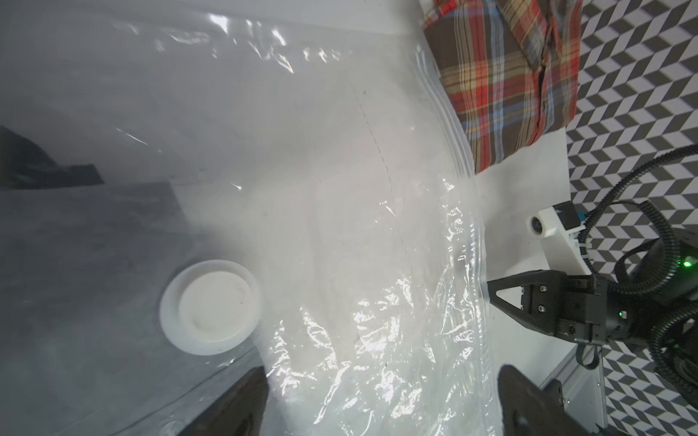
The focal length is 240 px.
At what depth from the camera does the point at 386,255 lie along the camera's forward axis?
0.259 m

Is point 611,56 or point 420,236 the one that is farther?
point 611,56

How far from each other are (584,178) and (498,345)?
1.338ft

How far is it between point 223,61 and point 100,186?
11.7 centimetres

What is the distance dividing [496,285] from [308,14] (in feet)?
1.090

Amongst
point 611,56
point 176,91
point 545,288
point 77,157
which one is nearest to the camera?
point 77,157

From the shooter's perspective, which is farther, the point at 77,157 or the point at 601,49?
the point at 601,49

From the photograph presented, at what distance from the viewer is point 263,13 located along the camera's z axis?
205mm

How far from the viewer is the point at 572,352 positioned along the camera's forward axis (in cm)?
53.5

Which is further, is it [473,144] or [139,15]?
[473,144]

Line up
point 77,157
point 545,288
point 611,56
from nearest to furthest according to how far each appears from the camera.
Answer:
point 77,157, point 545,288, point 611,56

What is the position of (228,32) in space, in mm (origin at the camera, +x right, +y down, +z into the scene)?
(-101, -141, 192)

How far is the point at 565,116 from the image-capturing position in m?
0.395

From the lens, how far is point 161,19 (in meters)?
0.171

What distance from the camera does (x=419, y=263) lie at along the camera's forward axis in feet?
0.928

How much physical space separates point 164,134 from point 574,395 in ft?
2.637

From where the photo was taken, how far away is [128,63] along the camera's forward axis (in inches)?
6.36

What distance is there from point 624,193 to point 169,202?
736mm

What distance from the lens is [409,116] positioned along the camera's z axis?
278mm

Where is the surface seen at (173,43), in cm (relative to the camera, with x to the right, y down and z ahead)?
(-13.0, -12.0, 17.4)

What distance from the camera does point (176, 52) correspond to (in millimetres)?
175

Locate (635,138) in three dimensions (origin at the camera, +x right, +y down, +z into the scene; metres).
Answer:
(0.518, -0.149, 0.452)

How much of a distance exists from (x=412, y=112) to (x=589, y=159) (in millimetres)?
485
